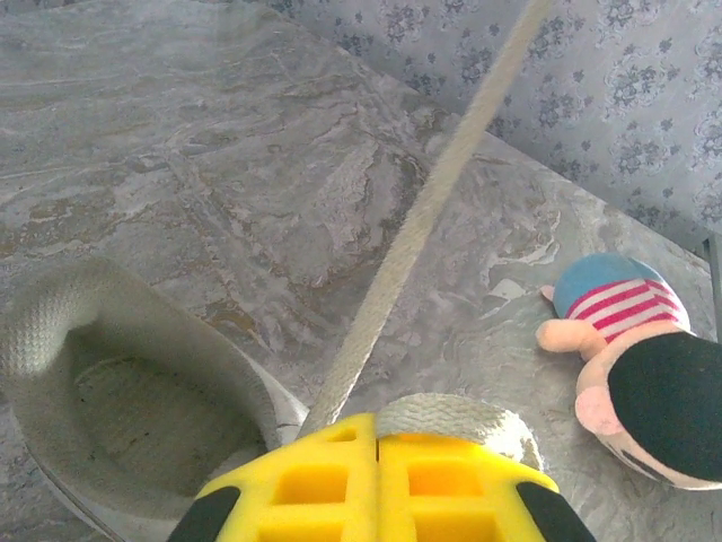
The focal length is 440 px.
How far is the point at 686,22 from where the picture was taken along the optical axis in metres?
0.451

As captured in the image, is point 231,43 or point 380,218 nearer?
point 380,218

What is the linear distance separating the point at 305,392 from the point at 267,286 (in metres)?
0.078

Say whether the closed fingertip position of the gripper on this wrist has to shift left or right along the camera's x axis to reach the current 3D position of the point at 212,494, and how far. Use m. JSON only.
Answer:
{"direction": "left", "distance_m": 0.023}

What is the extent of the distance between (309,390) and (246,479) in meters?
0.200

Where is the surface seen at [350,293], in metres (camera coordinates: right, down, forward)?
(-0.012, 0.015, 0.315)

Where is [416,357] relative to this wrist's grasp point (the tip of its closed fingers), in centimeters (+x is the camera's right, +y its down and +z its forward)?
(3.3, 2.3, 20.6)

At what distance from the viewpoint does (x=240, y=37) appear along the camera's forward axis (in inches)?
19.41

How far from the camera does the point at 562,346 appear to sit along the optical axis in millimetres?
315

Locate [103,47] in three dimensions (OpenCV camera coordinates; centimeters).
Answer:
(-24.3, -20.7, 40.4)

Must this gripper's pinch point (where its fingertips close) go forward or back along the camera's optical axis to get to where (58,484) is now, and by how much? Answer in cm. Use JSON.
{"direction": "forward", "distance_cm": 4.0}

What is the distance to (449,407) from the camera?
75mm

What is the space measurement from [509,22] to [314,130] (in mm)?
292

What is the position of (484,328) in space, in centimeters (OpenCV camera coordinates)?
(8.9, 4.2, 33.4)

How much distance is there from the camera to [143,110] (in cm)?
37.0

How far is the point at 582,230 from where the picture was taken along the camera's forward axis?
0.459 m

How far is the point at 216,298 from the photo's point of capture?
280mm

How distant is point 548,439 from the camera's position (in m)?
0.290

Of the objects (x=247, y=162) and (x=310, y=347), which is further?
(x=247, y=162)

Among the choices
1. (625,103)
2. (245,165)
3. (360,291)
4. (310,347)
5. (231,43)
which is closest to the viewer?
(310,347)

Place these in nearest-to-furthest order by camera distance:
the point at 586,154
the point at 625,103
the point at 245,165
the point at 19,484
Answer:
the point at 19,484 → the point at 245,165 → the point at 625,103 → the point at 586,154

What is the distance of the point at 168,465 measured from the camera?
0.633 feet

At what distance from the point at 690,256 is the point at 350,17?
0.525m

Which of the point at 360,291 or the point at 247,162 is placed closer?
the point at 360,291

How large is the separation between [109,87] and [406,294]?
0.306m

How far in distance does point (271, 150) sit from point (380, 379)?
0.223m

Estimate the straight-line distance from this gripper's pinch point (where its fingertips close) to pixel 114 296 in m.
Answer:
0.110
